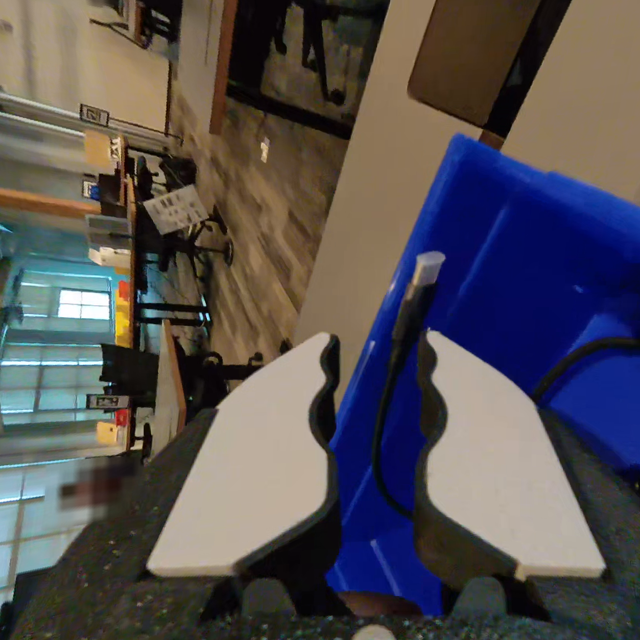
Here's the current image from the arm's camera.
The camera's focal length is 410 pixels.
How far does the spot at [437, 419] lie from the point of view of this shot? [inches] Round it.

4 inches

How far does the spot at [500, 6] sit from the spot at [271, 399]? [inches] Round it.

10 inches

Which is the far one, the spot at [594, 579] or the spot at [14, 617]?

The spot at [14, 617]

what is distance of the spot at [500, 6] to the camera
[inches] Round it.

9 inches

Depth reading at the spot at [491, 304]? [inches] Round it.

6 inches

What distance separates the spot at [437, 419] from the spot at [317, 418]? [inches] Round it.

1 inch

